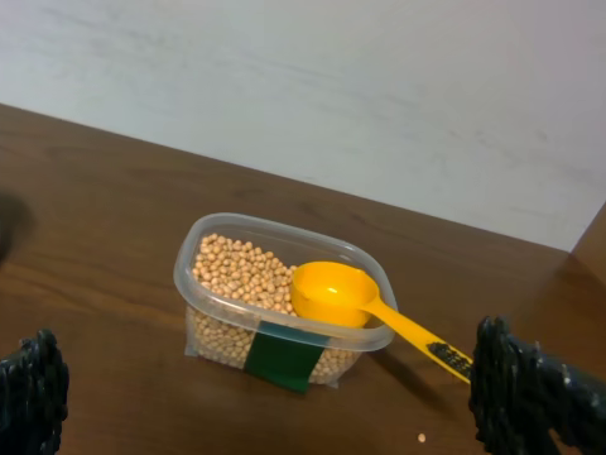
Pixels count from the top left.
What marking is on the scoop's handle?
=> A dark, speckled patch
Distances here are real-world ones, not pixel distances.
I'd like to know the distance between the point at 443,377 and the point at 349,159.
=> Somewhere around 0.353 m.
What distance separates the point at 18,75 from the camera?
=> The point at 18,75 sits about 0.521 m away.
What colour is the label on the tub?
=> Green
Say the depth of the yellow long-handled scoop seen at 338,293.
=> Approximately 0.320 m.
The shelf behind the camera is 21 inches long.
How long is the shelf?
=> The shelf is 21 inches long.
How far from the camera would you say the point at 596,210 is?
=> I'd estimate 0.699 m.
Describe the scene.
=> A clear plastic tub of small round beige pieces sits on a brown wooden surface in front of a pale wall. A yellow scoop rests in the tub with its handle hanging over the rim. Dark, textured gripper fingers show at the lower left and right edges.
